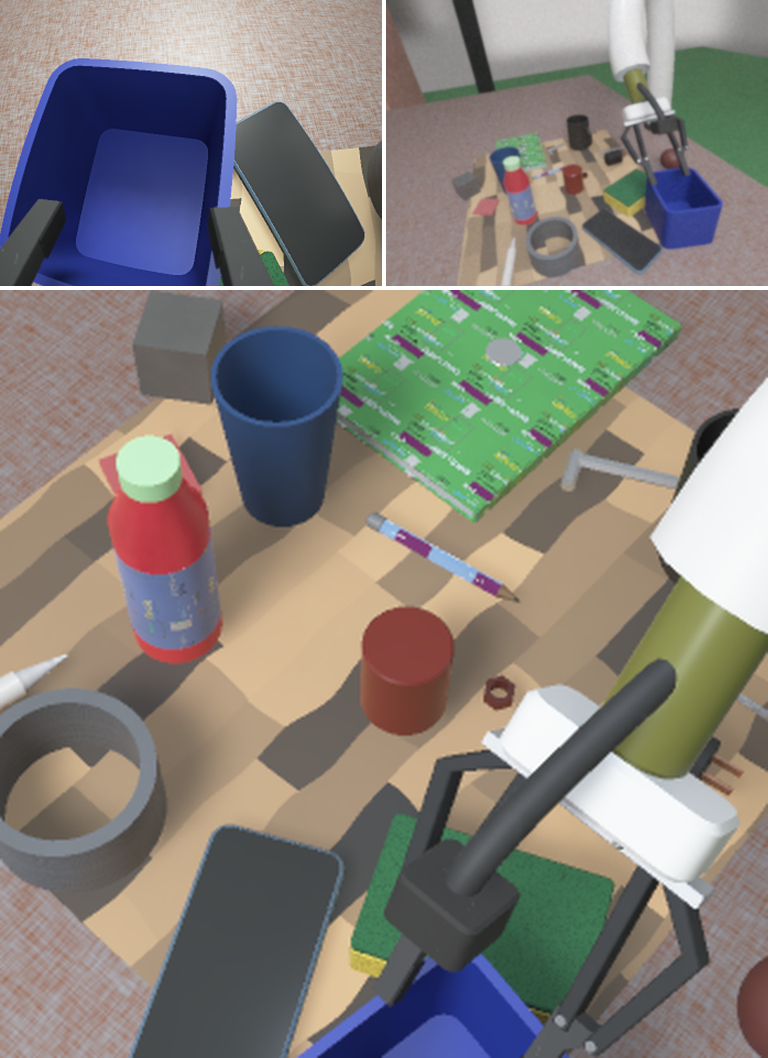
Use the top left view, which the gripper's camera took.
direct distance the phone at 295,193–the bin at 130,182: 128 millimeters
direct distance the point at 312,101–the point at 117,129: 182 millimeters
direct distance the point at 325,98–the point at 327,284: 170 millimeters
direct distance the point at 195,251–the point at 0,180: 181 millimeters
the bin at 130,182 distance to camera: 191 millimeters
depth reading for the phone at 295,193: 187 millimeters
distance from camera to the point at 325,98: 229 millimeters
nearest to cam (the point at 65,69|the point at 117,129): the point at 65,69
